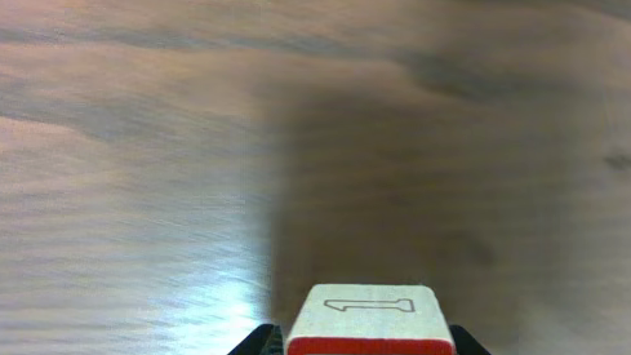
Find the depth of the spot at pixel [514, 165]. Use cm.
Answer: 9.4
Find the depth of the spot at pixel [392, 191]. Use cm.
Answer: 9.8
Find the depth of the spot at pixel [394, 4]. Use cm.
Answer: 9.6
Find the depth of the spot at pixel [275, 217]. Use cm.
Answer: 10.2
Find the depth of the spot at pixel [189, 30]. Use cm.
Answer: 10.2
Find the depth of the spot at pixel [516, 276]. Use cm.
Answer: 9.5
